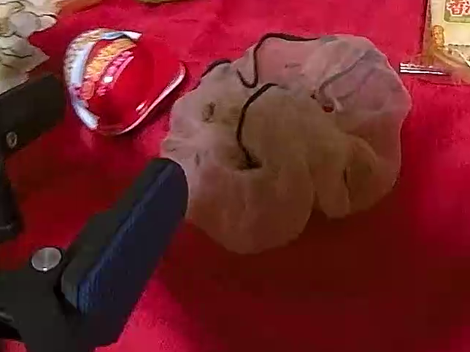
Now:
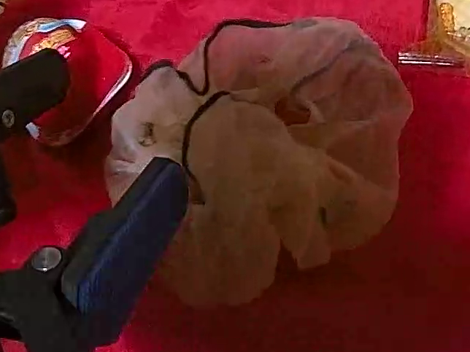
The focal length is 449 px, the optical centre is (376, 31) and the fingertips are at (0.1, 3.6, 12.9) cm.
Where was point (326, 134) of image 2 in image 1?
[346, 121]
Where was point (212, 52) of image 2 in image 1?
[259, 56]
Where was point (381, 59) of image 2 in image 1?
[388, 67]
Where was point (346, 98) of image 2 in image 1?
[361, 94]
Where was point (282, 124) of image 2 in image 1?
[318, 107]
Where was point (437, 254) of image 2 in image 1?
[430, 222]
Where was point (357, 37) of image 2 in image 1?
[369, 49]
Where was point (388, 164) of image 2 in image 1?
[393, 145]
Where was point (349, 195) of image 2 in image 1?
[367, 164]
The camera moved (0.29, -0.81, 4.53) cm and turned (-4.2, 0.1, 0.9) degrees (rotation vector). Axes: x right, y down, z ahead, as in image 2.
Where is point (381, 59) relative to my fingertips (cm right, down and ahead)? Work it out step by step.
In image 1: (388, 67)
Lens distortion: small
Without the rotation = (388, 67) rotated by (4.2, -0.1, -0.9) degrees = (387, 34)
Parallax in y = 34 - 59 = -25 px
Pixels from centre = 34 - 31 = 3 px
Depth = (focal length · move down - pixels from centre · move ahead) / parallax = (449 · (-0.81) - 3 · 4.53) / (-25) = (-363.69 - 13.59) / (-25) = -377.28 / (-25) = 15.1 cm
Right of the camera = (x - centre x) · depth / focal length = (381 - 376) · 15.1 / 449 = 0.2 cm
Down from the camera = (y - centre y) · depth / focal length = (59 - 31) · 15.1 / 449 = 0.9 cm
From the fingertips = (right, down, depth) - fingertips = (0.2, 0.9, 15.1) - (0.1, 3.6, 12.9) = (0.1, -2.7, 2.2) cm
Between the fingers? no
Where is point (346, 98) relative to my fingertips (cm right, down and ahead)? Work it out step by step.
In image 1: (361, 94)
Lens distortion: small
Without the rotation = (361, 94) rotated by (4.2, -0.1, -0.9) degrees = (361, 61)
Parallax in y = 61 - 98 = -37 px
Pixels from centre = 61 - 31 = 30 px
Depth = (focal length · move down - pixels from centre · move ahead) / parallax = (449 · (-0.81) - 30 · 4.53) / (-37) = (-363.69 - 135.9) / (-37) = -499.59 / (-37) = 13.5 cm
Right of the camera = (x - centre x) · depth / focal length = (346 - 376) · 13.5 / 449 = -0.9 cm
Down from the camera = (y - centre y) · depth / focal length = (98 - 31) · 13.5 / 449 = 2.0 cm
From the fingertips = (right, down, depth) - fingertips = (-0.9, 2.0, 13.5) - (0.1, 3.6, 12.9) = (-1.0, -1.6, 0.6) cm
Between the fingers? maybe
